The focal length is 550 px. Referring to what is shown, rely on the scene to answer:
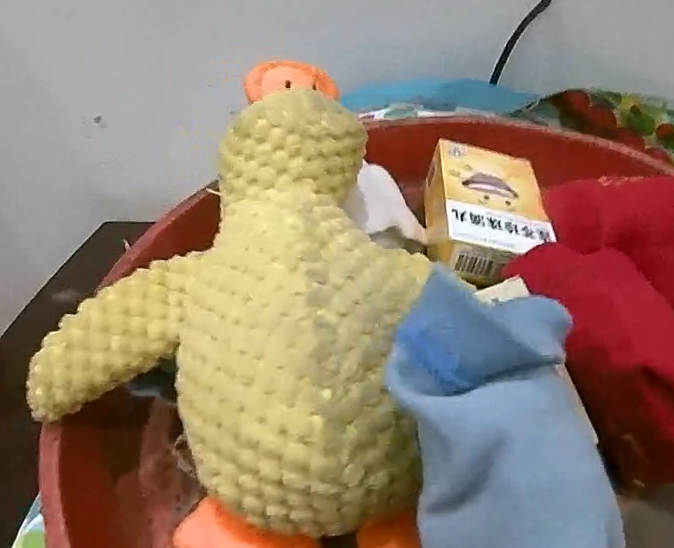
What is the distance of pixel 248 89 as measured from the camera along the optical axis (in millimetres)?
249

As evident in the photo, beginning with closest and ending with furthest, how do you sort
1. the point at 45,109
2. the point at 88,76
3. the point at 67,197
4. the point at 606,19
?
the point at 606,19 < the point at 88,76 < the point at 45,109 < the point at 67,197

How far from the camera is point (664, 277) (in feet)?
0.65

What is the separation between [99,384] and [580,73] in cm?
40.1

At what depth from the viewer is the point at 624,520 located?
6.14 inches

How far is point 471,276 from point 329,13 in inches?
13.14

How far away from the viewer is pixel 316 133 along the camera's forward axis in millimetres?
204

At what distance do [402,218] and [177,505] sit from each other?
15.4 centimetres

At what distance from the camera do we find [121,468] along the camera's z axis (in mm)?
198

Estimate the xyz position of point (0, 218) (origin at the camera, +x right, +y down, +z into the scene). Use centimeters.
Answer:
(-59.8, -13.9, 83.8)

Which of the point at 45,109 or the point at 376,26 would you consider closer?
the point at 376,26

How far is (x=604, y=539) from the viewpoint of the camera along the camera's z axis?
93 millimetres

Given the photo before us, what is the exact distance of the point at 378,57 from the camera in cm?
45.8

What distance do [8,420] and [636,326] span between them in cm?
52.6

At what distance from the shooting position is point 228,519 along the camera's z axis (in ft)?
0.52

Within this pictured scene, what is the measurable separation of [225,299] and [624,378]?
12.1 centimetres

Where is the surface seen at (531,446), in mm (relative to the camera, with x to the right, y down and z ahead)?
(38, 34, 99)

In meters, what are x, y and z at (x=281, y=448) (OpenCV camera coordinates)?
(-0.015, 0.043, 0.133)

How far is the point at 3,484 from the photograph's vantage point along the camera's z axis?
15.43 inches

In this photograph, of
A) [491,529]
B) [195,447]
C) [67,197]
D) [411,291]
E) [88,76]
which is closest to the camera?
[491,529]

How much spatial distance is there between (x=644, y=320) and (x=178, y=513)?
0.585 feet

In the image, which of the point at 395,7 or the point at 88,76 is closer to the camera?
the point at 395,7

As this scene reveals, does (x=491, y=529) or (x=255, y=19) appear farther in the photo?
(x=255, y=19)
